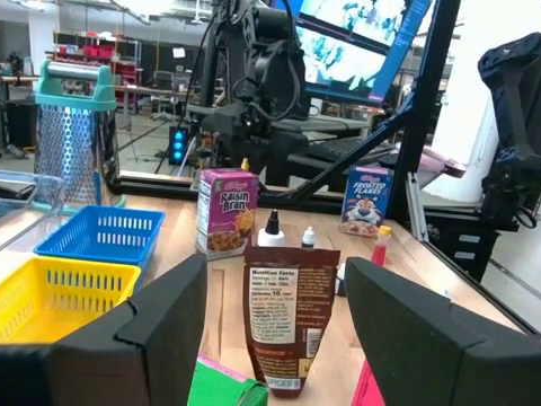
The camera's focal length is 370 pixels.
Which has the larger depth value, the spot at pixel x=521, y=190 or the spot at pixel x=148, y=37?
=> the spot at pixel x=148, y=37
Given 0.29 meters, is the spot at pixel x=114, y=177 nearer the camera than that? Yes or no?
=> no
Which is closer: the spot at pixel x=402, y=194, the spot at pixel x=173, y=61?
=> the spot at pixel x=402, y=194
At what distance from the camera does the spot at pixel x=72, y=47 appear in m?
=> roughly 3.37 meters
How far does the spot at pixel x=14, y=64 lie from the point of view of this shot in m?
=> roughly 3.25 meters
